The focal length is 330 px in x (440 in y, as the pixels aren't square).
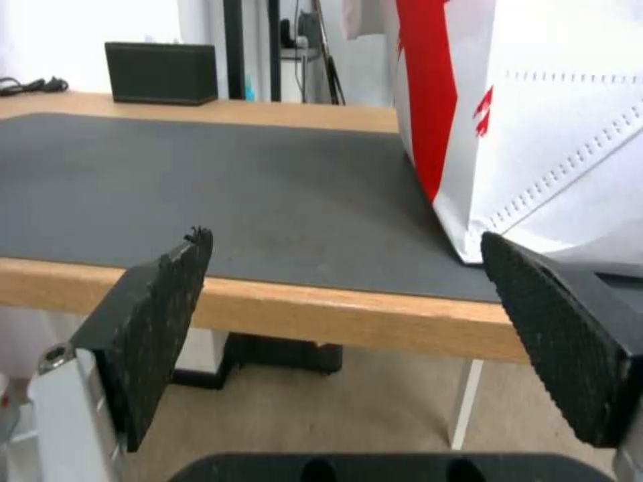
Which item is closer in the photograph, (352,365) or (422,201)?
(422,201)

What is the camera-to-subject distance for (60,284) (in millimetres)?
240

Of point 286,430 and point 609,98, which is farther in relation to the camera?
point 286,430

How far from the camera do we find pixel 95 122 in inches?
22.50

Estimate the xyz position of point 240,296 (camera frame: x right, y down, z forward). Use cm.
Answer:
(-5.7, 3.0, 22.4)

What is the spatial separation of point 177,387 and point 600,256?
123.9 cm

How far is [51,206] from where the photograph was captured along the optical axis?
312 millimetres

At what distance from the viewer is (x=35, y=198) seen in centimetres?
32.4

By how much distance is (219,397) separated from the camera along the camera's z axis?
1134 mm

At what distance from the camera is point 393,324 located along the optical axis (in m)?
0.219

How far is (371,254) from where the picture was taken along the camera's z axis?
0.262m

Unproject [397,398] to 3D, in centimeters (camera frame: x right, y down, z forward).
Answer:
(26.4, 42.7, 115.3)

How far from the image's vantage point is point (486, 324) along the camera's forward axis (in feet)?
0.691

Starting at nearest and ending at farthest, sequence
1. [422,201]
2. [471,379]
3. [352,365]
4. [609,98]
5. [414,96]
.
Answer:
[609,98] < [414,96] < [422,201] < [471,379] < [352,365]

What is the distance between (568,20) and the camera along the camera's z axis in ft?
0.635

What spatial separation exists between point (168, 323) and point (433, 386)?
4.117ft

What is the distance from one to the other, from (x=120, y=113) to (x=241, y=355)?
79.0 centimetres

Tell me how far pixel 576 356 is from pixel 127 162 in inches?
18.43

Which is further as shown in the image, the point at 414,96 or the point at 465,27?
the point at 414,96

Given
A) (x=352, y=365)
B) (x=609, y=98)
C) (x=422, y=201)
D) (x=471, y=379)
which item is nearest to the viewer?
(x=609, y=98)

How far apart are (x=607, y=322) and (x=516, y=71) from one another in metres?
0.167

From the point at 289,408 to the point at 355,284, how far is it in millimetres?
973

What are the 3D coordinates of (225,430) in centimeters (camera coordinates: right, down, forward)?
(-31.3, 46.2, 104.2)
